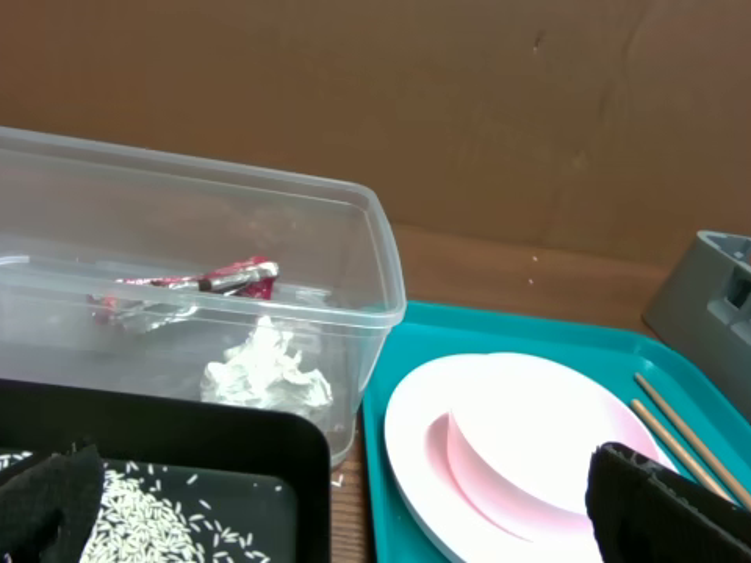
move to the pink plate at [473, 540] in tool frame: 7cm right, 16cm down, 11cm forward.
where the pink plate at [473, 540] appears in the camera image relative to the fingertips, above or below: Below.
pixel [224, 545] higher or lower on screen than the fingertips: Lower.
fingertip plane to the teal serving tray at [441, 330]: 31cm.
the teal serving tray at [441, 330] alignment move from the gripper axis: 8cm right, 16cm down.
